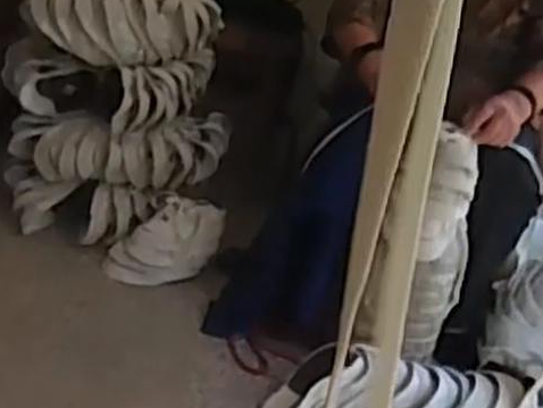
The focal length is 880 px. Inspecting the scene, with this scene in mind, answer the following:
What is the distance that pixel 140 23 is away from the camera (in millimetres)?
1886

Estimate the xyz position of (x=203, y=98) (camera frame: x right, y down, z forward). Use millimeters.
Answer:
(-163, -249, 2099)

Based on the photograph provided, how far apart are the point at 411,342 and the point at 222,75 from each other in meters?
0.853

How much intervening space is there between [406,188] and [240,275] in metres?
0.465

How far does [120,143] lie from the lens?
189.4 cm

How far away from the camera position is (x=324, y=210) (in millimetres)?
1563

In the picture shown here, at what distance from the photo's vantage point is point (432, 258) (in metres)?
1.525

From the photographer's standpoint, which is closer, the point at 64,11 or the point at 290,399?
the point at 290,399

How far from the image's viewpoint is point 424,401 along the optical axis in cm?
145.9

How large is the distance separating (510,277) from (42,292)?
0.920 metres

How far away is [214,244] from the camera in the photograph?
1.861m

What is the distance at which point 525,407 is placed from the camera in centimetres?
152.1

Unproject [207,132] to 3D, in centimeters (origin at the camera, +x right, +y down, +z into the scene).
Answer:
(-15.4, -16.7, 207.9)

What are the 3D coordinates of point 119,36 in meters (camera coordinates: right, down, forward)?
(-0.326, -0.356, 1.878)

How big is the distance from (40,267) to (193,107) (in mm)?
530

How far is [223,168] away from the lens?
2.106m

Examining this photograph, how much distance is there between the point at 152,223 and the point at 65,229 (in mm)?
239

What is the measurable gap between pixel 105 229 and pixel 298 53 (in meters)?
0.638

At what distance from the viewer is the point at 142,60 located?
1900 mm
